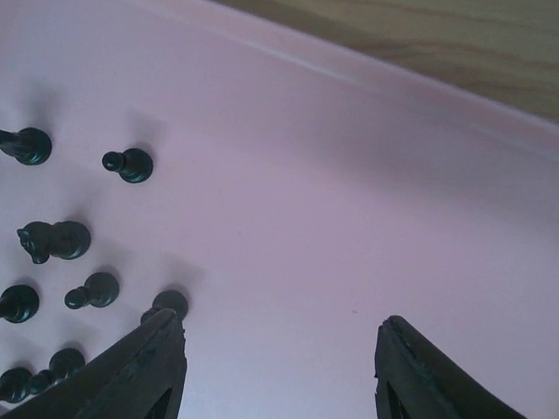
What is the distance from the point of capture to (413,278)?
0.159 meters

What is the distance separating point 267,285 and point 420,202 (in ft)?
0.239

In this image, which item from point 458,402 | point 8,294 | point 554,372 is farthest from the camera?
point 8,294

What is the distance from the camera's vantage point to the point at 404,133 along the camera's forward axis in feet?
0.520

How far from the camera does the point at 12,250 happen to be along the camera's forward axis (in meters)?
0.185

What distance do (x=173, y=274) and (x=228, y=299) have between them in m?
0.027

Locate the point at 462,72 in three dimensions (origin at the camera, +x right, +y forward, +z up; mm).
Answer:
(75, 157, 56)

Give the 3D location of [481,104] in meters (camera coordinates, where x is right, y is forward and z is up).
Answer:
(0.077, 0.146, 0.040)

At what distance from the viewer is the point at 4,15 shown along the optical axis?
0.601 feet

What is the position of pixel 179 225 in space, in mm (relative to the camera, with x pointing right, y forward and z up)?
(-44, 173, -7)

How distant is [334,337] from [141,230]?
0.097 meters

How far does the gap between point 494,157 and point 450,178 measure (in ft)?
0.061

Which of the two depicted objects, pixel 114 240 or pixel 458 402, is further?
pixel 114 240

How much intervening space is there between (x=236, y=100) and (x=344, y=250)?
0.261 ft

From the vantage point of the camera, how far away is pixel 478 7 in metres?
0.155

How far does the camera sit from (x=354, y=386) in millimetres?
163

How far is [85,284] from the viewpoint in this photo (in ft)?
0.568

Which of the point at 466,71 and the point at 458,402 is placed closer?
the point at 458,402

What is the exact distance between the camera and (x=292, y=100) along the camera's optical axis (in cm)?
16.5

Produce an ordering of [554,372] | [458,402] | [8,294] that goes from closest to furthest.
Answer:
[458,402], [554,372], [8,294]

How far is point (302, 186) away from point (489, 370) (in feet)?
0.346

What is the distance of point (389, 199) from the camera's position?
160 millimetres

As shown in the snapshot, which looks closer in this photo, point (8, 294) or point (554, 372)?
point (554, 372)
